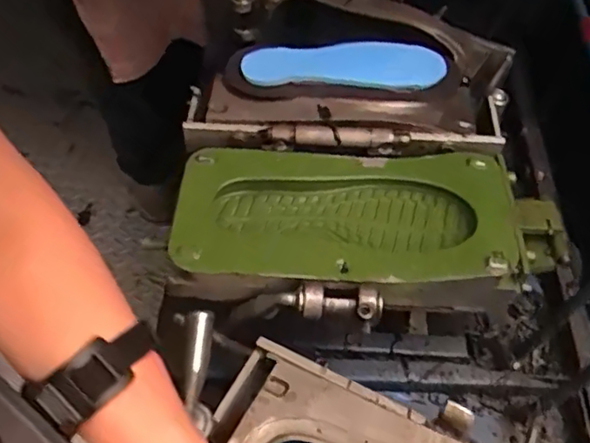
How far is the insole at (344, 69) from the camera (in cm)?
70.5
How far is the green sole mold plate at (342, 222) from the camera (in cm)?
62.1
